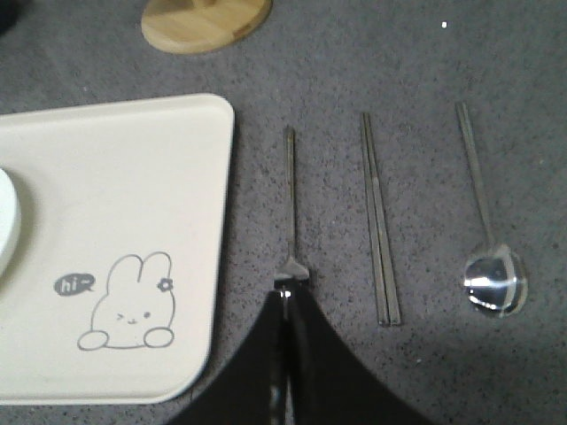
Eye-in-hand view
Q1. Should the robot move its gripper left or right to get away from the oval-bowled spoon at pixel column 485, row 221?
A1. Left

Q2. The four-tined fork at pixel column 290, row 208 doesn't move. Which way, right or left, does the oval-bowled spoon at pixel column 485, row 221 need to travel in the image to reach it?
A2. Left

